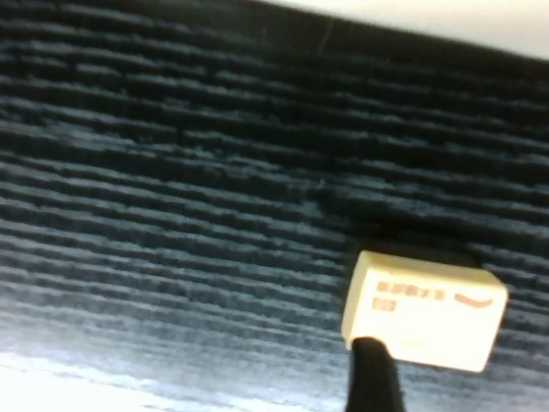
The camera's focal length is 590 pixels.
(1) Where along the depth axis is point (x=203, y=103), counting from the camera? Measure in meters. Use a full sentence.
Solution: From where the picture was taken, point (x=203, y=103) is about 0.121m away.
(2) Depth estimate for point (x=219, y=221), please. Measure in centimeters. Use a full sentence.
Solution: The camera sees point (x=219, y=221) at a depth of 12.8cm.
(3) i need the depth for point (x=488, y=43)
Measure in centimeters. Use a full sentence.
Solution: Point (x=488, y=43) lies at roughly 12.1cm from the camera.
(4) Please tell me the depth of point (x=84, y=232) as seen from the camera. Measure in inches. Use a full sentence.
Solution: The distance from the camera to point (x=84, y=232) is 5.0in.
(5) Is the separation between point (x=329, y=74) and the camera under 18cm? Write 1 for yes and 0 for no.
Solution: 1
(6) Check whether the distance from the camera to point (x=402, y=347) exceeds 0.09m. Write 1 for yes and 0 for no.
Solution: 1
